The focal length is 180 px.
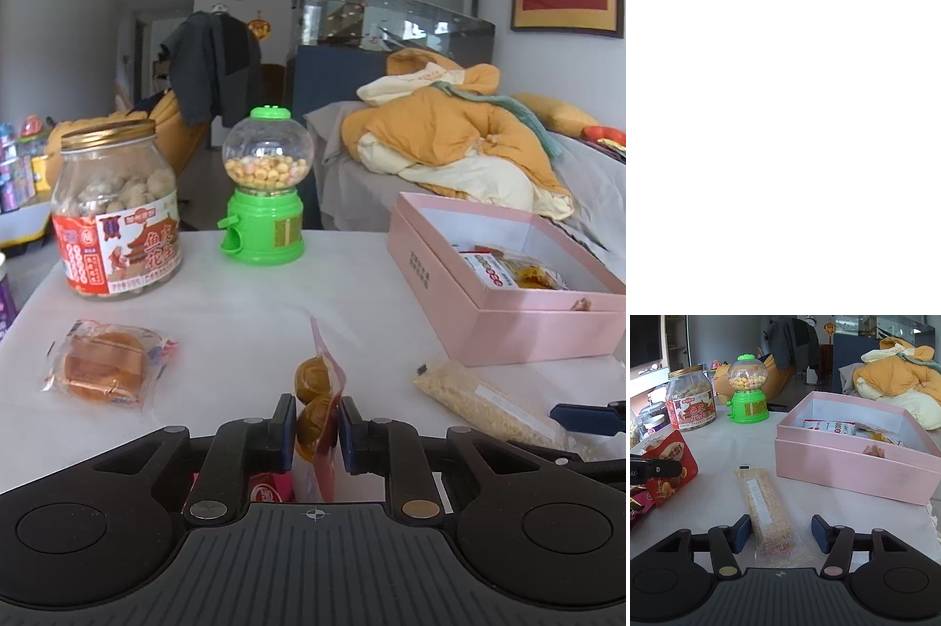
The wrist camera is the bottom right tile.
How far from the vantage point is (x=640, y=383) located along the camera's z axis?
130.5cm

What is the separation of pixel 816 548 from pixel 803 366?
140.8 cm

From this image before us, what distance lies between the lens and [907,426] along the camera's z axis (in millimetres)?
260

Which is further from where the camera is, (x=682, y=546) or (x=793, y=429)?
(x=793, y=429)

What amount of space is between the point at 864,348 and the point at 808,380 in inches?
98.40

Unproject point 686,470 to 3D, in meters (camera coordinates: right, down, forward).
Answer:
(-0.120, -0.001, 0.193)

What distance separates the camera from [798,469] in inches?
7.92

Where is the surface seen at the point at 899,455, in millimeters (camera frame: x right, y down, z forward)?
(114, -16, 152)

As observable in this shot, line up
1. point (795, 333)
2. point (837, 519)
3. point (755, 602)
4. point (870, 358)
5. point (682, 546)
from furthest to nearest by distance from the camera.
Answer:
point (795, 333) > point (870, 358) > point (837, 519) > point (682, 546) > point (755, 602)

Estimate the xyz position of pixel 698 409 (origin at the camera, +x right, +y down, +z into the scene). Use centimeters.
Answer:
(-18.4, -13.1, 33.3)

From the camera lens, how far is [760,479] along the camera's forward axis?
0.18 meters

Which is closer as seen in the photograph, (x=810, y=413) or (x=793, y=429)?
(x=793, y=429)

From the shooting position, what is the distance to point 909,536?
139 millimetres

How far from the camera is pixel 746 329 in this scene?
3.21m

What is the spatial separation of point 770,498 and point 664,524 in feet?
0.39

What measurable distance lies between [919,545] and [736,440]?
302mm

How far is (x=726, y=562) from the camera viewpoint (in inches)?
2.31

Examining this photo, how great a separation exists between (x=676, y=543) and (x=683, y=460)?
0.14 m

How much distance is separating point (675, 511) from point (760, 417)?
26.0 cm

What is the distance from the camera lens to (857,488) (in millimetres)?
188

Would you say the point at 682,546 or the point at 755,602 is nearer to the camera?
the point at 755,602

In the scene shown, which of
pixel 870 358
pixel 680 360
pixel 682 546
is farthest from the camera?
pixel 680 360

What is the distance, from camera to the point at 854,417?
315 millimetres
